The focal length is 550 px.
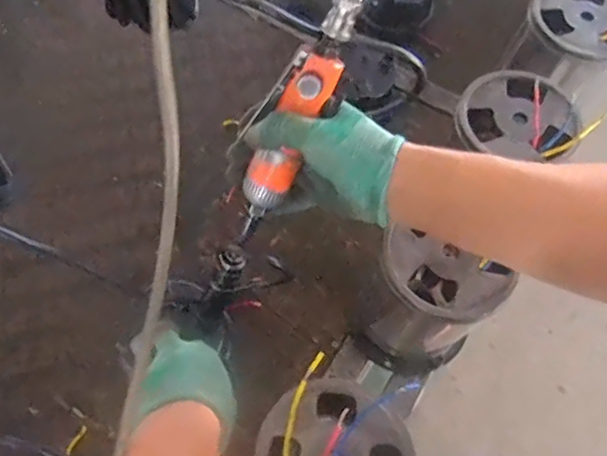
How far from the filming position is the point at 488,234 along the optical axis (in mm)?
420

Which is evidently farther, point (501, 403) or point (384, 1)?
point (501, 403)

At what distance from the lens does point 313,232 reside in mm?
704

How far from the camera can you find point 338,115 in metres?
0.442

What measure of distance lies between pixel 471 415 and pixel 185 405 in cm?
115.3

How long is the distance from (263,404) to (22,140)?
502 millimetres

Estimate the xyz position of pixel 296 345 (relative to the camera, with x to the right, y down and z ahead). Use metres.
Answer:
(-0.009, 0.137, 0.649)

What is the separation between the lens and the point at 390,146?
419mm

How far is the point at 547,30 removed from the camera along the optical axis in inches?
23.53

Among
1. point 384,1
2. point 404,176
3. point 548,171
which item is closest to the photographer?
point 548,171

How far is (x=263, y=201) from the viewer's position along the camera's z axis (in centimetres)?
47.8

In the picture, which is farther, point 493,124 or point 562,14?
point 562,14

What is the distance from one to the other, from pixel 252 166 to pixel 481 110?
24.3cm

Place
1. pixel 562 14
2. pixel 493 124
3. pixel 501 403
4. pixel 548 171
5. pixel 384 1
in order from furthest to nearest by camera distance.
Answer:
pixel 501 403, pixel 384 1, pixel 562 14, pixel 493 124, pixel 548 171

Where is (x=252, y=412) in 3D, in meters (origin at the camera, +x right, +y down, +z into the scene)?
(-0.058, 0.207, 0.623)

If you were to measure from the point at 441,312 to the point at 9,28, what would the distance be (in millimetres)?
774

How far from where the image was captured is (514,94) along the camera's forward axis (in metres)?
0.565

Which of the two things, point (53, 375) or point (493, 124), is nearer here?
point (493, 124)

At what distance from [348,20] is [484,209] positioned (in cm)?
17.4

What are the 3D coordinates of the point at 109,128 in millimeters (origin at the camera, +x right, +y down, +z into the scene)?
(-276, -141, 769)

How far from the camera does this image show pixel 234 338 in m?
0.643

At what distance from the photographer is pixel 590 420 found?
4.460 ft

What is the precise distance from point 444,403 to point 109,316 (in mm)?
1012
